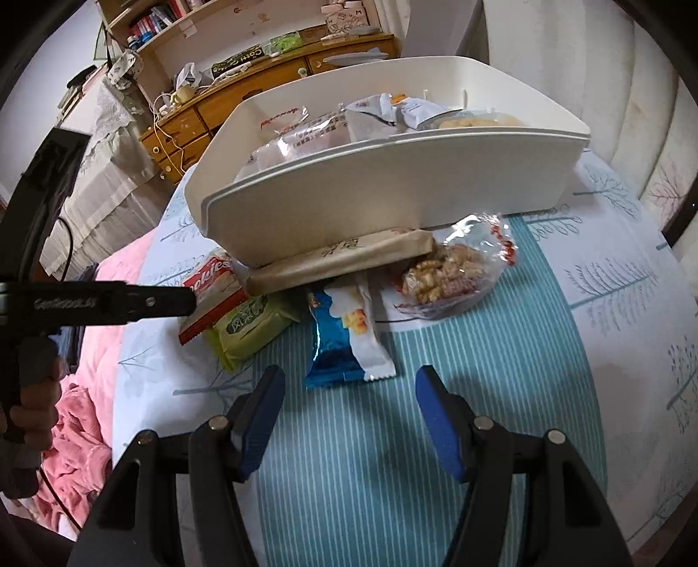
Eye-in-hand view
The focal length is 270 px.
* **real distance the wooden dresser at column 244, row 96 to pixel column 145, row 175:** 66.0cm
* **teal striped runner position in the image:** column 392, row 443
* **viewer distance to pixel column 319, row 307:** 16.1cm
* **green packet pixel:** column 249, row 326
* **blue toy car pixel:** blue toy car not found
